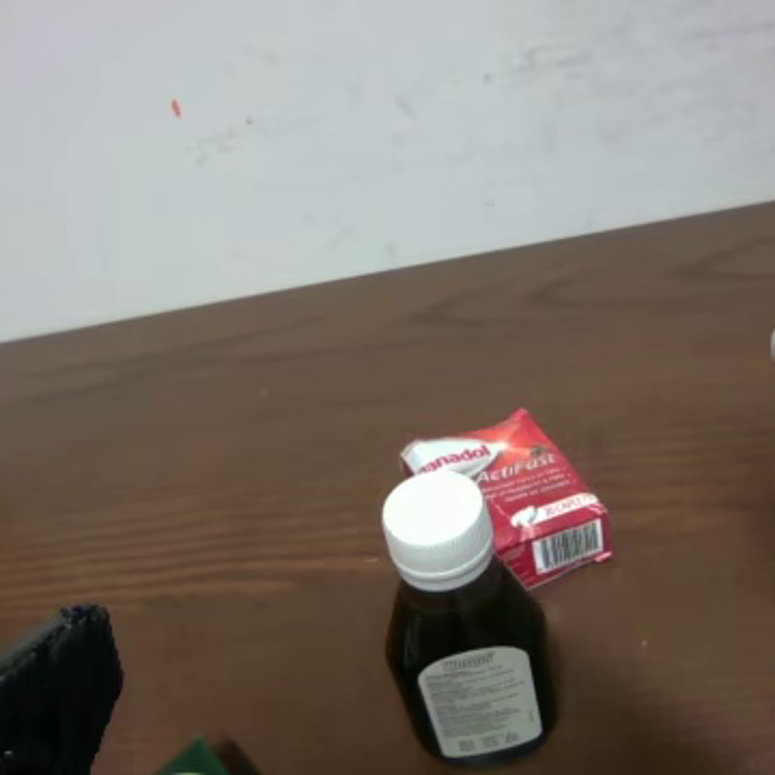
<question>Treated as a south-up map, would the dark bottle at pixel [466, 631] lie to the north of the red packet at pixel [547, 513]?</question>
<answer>yes</answer>
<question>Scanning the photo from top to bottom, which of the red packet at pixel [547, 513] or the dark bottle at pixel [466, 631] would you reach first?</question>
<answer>the red packet</answer>
